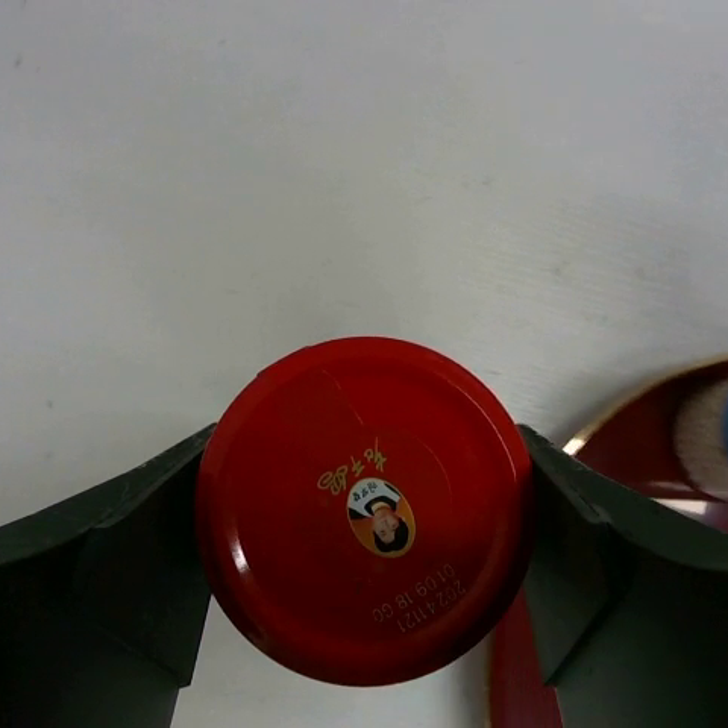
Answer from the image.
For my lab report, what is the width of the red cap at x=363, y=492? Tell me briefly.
To fit around the red cap at x=363, y=492, the fingers should spread 6.3 centimeters.
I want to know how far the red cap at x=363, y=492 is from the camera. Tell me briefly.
From where the picture was taken, the red cap at x=363, y=492 is about 11.0 centimeters away.
